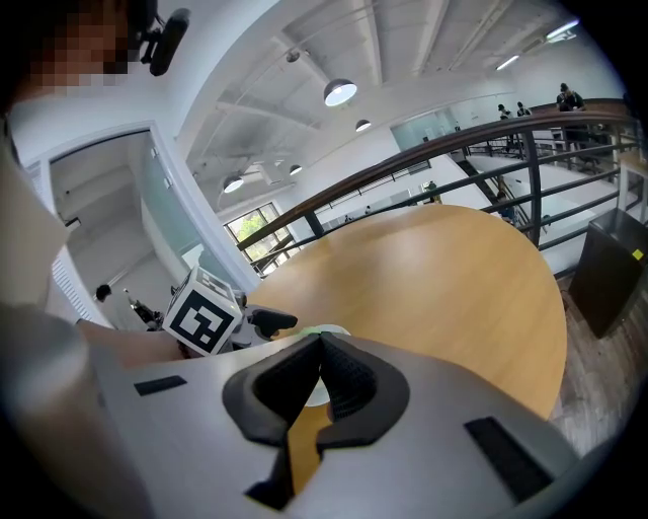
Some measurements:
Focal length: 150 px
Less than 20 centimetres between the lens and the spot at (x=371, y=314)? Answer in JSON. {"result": false}
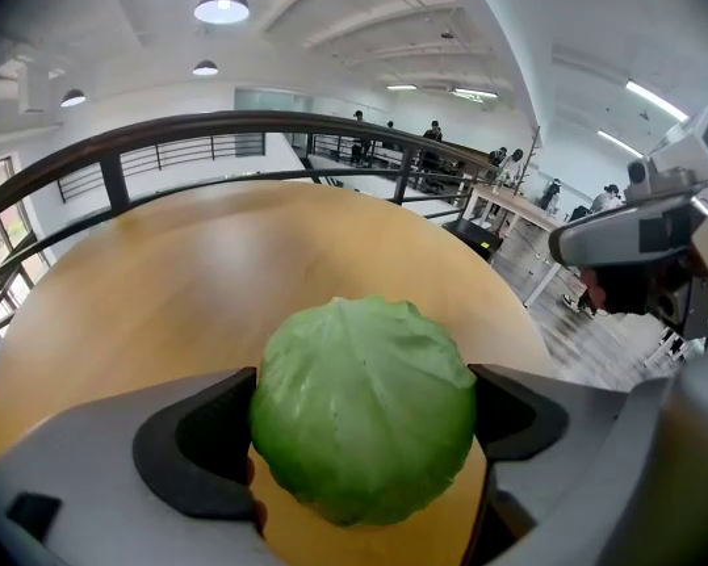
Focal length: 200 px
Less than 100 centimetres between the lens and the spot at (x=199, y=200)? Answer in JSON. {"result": true}
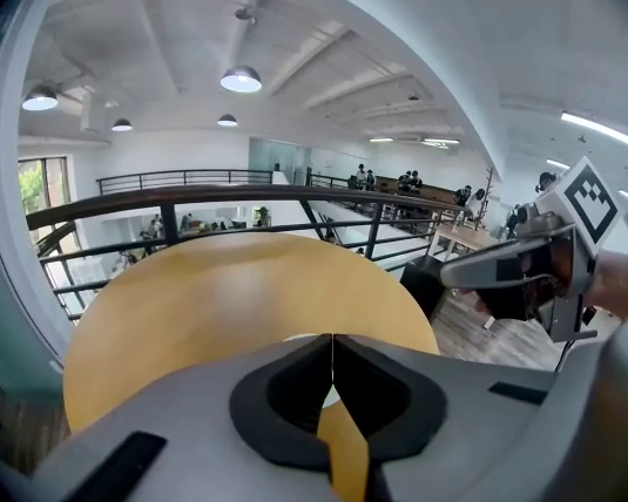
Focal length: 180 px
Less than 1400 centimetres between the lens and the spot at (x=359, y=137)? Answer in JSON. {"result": true}
